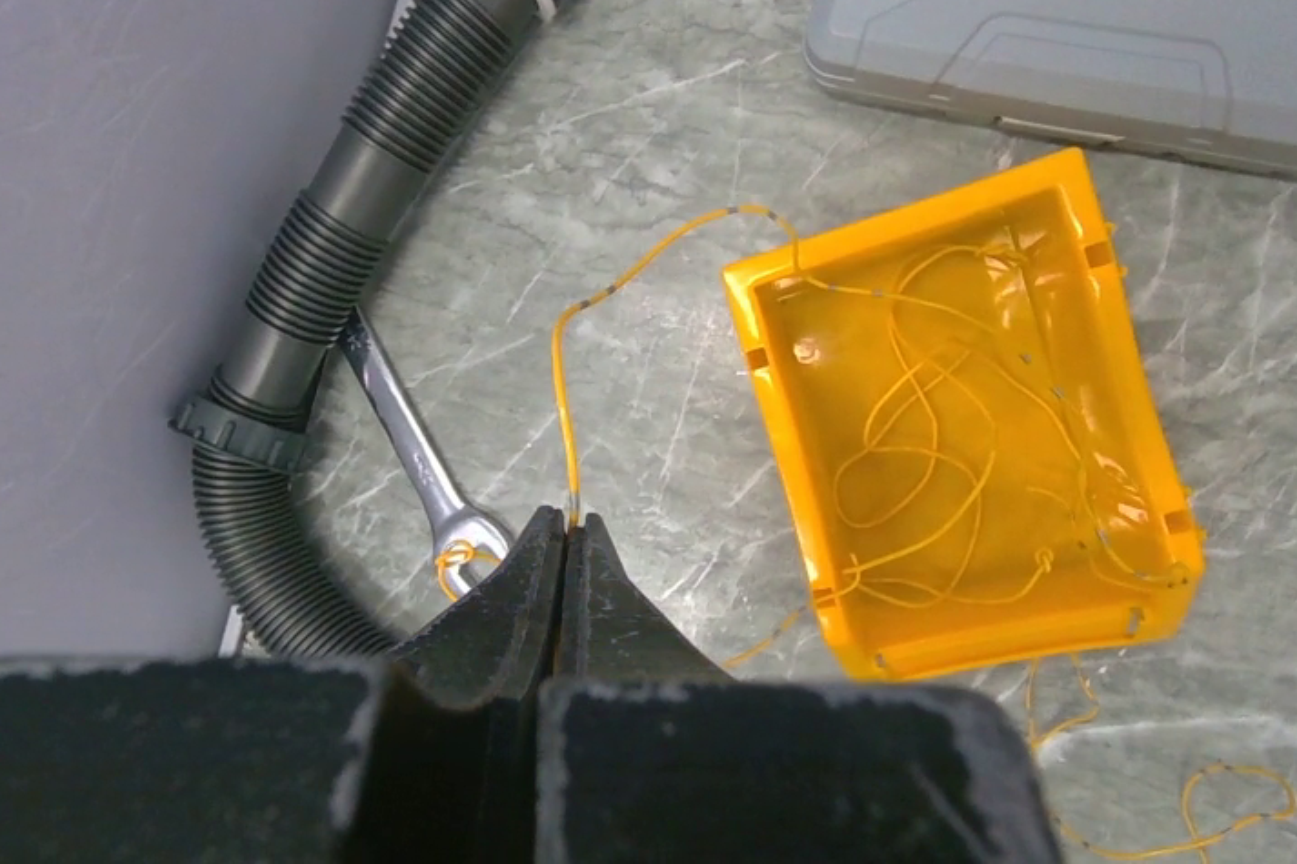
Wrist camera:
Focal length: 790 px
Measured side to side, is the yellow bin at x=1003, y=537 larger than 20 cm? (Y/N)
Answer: N.
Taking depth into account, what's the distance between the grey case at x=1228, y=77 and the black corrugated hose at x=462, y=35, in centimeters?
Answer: 28.4 cm.
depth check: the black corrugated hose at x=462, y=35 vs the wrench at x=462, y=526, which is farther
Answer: The wrench.
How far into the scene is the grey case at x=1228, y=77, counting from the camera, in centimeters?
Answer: 25.5 cm.
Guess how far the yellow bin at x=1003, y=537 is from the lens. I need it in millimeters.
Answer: 330 mm.
